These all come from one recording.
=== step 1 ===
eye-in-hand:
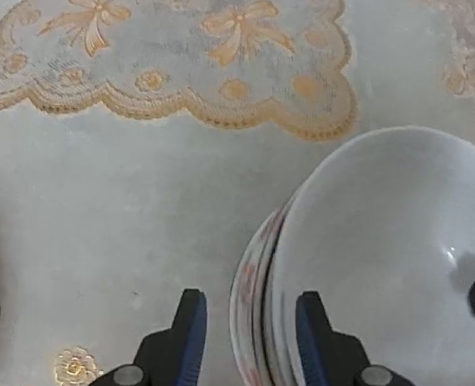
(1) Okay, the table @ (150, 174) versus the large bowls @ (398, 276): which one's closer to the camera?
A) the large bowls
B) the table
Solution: A
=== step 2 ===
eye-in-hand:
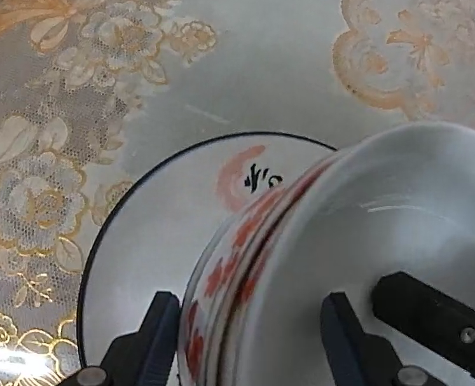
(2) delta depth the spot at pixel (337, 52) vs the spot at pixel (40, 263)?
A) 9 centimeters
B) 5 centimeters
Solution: A
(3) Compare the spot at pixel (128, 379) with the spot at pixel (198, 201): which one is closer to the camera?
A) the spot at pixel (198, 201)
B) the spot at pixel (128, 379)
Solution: B
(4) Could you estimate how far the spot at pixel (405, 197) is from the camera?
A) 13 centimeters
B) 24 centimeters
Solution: A
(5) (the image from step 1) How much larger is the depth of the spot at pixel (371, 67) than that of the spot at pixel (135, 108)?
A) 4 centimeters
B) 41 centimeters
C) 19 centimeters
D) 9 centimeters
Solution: A
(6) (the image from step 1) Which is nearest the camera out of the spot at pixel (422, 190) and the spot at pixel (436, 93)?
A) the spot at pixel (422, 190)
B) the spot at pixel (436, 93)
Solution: A
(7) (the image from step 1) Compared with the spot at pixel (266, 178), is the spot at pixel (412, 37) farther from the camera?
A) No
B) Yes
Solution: B
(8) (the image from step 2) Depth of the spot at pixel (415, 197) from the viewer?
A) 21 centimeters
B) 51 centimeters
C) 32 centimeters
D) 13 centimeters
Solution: D
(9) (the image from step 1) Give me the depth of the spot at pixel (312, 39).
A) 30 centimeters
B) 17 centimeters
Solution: A
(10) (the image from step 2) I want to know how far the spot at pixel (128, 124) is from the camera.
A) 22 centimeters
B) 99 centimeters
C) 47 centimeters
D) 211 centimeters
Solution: A
